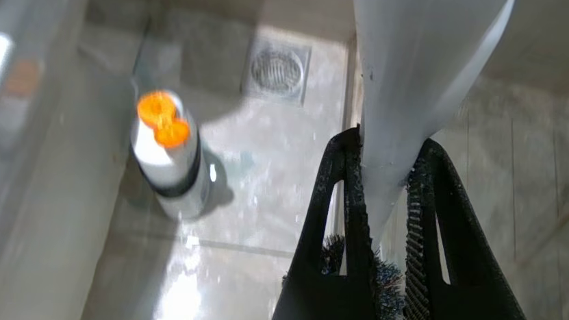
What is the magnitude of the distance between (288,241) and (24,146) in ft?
1.32

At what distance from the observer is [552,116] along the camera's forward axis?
2.416 ft

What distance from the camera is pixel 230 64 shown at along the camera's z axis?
71.6 cm

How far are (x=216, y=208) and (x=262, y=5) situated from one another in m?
0.32

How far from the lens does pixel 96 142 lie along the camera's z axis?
0.55 m

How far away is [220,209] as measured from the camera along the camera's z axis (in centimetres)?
63.8

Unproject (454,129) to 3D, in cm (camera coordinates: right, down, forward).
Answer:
(28.4, -5.2, 70.7)

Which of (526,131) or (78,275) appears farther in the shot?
(526,131)

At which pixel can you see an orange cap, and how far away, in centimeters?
[172, 133], 38.6 centimeters

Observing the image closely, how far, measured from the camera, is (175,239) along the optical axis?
2.027ft

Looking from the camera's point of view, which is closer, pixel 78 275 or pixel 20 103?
pixel 20 103

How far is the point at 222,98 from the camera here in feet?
2.28

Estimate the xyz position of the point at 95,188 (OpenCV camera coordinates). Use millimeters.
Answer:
(-231, 36, 575)

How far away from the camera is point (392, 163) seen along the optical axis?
0.340ft

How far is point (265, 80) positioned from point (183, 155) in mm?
312

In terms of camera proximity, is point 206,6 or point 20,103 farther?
point 206,6

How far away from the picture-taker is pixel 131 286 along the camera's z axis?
1.947ft

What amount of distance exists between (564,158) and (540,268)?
8.07 inches

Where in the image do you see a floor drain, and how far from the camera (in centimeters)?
(276, 70), 72.1 centimeters
